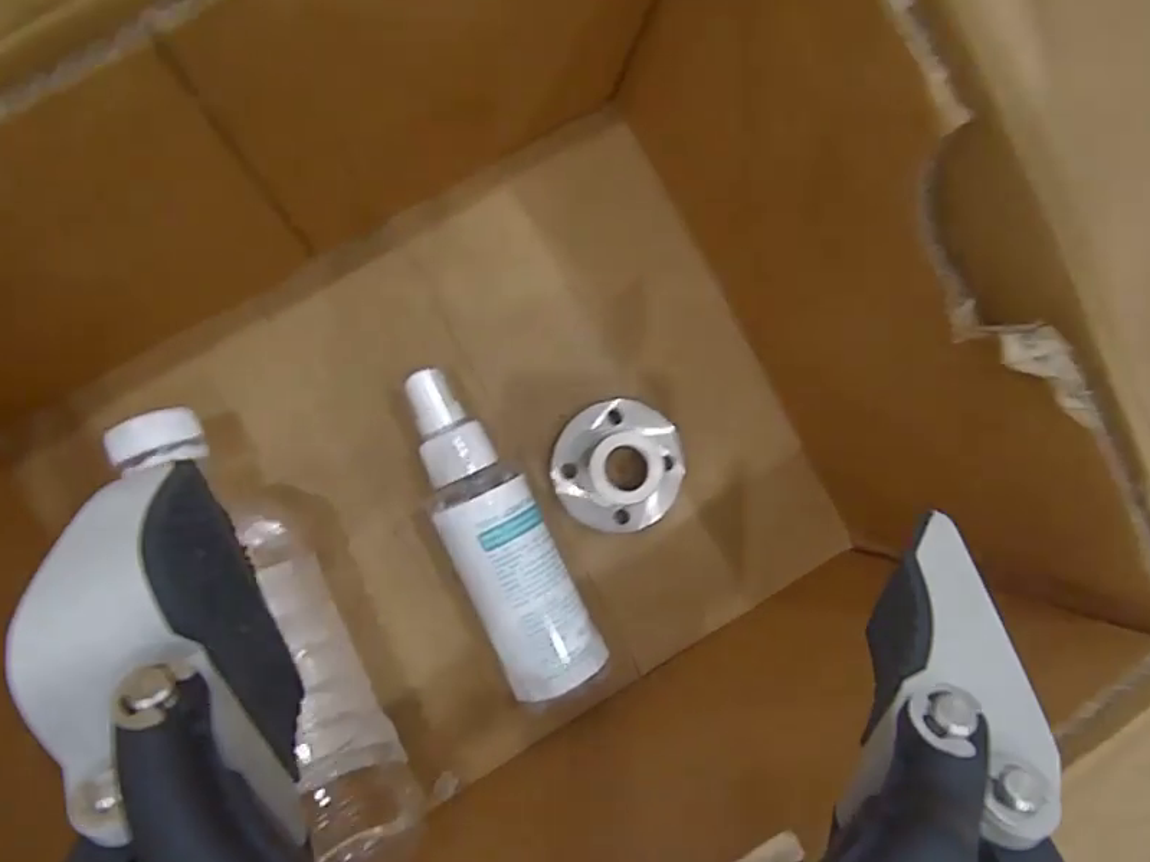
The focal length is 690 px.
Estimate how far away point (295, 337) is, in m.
0.278
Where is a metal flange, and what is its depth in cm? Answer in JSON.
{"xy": [616, 464], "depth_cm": 28.8}
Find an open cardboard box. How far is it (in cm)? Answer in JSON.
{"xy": [389, 81], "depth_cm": 18.5}
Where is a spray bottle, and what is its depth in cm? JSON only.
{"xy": [508, 566], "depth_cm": 25.0}
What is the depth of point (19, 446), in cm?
25.5
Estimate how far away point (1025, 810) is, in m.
0.076
